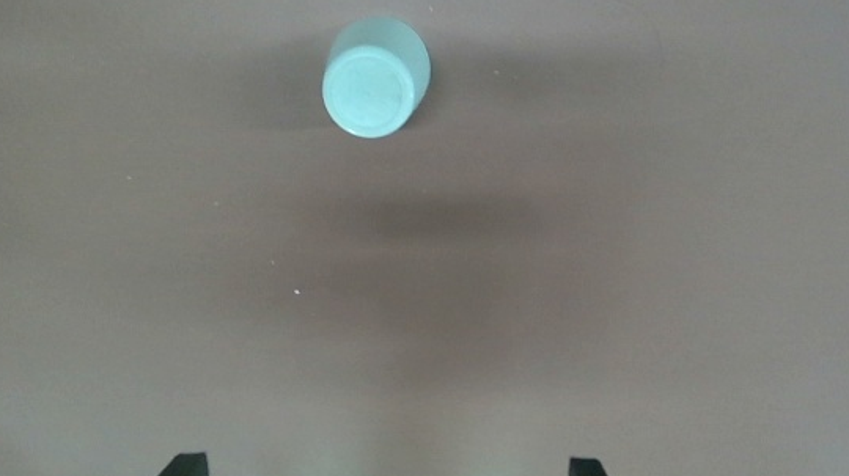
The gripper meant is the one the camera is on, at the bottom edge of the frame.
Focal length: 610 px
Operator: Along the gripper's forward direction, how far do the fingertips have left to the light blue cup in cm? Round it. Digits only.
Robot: 22
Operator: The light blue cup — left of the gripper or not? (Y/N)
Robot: Y
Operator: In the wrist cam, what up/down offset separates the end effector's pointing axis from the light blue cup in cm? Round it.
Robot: up 14
